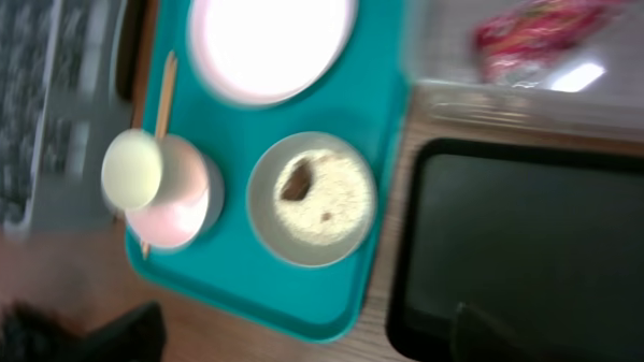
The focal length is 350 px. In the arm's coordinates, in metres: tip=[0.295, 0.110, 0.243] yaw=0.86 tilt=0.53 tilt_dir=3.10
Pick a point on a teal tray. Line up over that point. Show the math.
Teal tray: at (304, 301)
Spot straight below the gripper: (398, 225)
Gap right in the picture ≈ -0.094 m
Gap up in the picture ≈ -0.085 m
Picture right, in the arm's axes = (cos(yaw), sin(yaw)) = (cos(0.86), sin(0.86)) = (0.652, 0.758)
Picture up, in the arm's axes = (-sin(yaw), cos(yaw)) = (-0.758, 0.652)
Move = gap right · picture right + gap up · picture up = -0.094 · (0.652, 0.758) + (-0.085) · (-0.758, 0.652) = (0.003, -0.127) m
New position = tip + move = (0.295, 0.110) + (0.003, -0.127) = (0.298, -0.017) m
Length of the move = √(0.003² + (-0.127)²) = 0.127 m
Lined up to begin with (within 0.02 m)? 0.127 ≥ 0.02, so no
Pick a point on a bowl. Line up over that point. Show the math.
Bowl: at (304, 254)
Spot straight below the gripper: (398, 225)
Gap right in the picture ≈ -0.085 m
Gap up in the picture ≈ -0.030 m
Picture right, in the arm's axes = (cos(yaw), sin(yaw)) = (cos(0.86), sin(0.86)) = (0.652, 0.758)
Picture up, in the arm's axes = (-sin(yaw), cos(yaw)) = (-0.758, 0.652)
Move = gap right · picture right + gap up · picture up = -0.085 · (0.652, 0.758) + (-0.030) · (-0.758, 0.652) = (-0.033, -0.084) m
New position = tip + move = (0.295, 0.110) + (-0.033, -0.084) = (0.262, 0.026) m
Length of the move = √((-0.033)² + (-0.084)²) = 0.090 m
Lined up to begin with (within 0.02 m)? 0.090 ≥ 0.02, so no
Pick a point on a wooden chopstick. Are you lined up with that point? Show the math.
Wooden chopstick: at (171, 62)
Spot straight below the gripper: (398, 225)
Gap right in the picture ≈ -0.268 m
Gap up in the picture ≈ 0.182 m
Picture right, in the arm's axes = (cos(yaw), sin(yaw)) = (cos(0.86), sin(0.86)) = (0.652, 0.758)
Picture up, in the arm's axes = (-sin(yaw), cos(yaw)) = (-0.758, 0.652)
Move = gap right · picture right + gap up · picture up = -0.268 · (0.652, 0.758) + 0.182 · (-0.758, 0.652) = (-0.313, -0.084) m
New position = tip + move = (0.295, 0.110) + (-0.313, -0.084) = (-0.018, 0.026) m
Length of the move = √((-0.313)² + (-0.084)²) = 0.324 m
Lined up (within 0.02 m)? 0.324 ≥ 0.02, so no
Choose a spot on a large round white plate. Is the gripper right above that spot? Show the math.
Large round white plate: at (266, 44)
Spot straight below the gripper: (398, 225)
Gap right in the picture ≈ -0.140 m
Gap up in the picture ≈ 0.187 m
Picture right, in the arm's axes = (cos(yaw), sin(yaw)) = (cos(0.86), sin(0.86)) = (0.652, 0.758)
Picture up, in the arm's axes = (-sin(yaw), cos(yaw)) = (-0.758, 0.652)
Move = gap right · picture right + gap up · picture up = -0.140 · (0.652, 0.758) + 0.187 · (-0.758, 0.652) = (-0.233, 0.016) m
New position = tip + move = (0.295, 0.110) + (-0.233, 0.016) = (0.062, 0.126) m
Length of the move = √((-0.233)² + 0.016²) = 0.234 m
Lined up (within 0.02 m)? 0.234 ≥ 0.02, so no
